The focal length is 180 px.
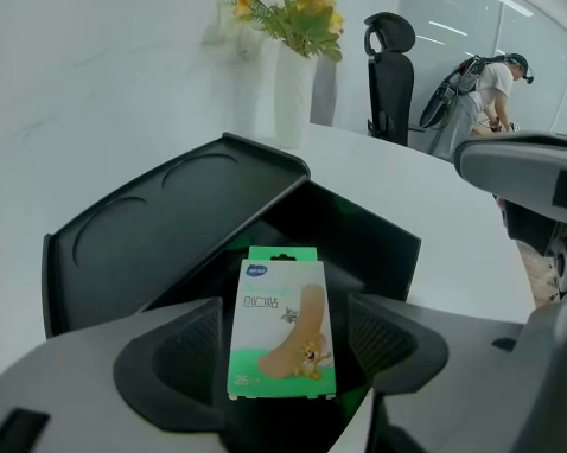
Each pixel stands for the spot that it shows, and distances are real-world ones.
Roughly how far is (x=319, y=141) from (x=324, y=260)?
0.314m

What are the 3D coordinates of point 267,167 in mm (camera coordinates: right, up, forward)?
(-17, 60, 178)

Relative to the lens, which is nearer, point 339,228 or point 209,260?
point 209,260

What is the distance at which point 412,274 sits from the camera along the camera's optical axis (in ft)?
0.365

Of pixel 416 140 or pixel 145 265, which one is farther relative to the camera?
pixel 416 140

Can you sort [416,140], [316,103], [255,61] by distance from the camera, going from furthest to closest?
1. [416,140]
2. [316,103]
3. [255,61]

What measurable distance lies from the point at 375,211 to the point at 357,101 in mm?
1858

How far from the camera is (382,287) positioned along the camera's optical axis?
160 millimetres

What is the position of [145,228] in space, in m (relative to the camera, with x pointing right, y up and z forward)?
(-0.111, -0.003, 0.126)

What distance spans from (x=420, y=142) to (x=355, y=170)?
6.203 ft

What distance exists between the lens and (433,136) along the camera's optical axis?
1.322 meters

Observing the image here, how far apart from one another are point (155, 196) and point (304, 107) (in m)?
0.285

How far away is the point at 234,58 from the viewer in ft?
0.799

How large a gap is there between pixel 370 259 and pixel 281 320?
112 mm

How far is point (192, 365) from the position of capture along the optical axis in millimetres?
60

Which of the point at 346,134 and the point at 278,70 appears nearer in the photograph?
the point at 278,70

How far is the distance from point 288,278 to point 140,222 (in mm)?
133

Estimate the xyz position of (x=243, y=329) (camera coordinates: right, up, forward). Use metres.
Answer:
(-0.029, -0.074, 0.120)

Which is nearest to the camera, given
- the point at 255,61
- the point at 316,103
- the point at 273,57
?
the point at 255,61

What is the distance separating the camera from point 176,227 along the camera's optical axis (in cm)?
12.8

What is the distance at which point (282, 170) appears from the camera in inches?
6.88

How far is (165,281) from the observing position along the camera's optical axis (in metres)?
0.099

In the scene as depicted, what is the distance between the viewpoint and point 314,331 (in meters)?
0.120
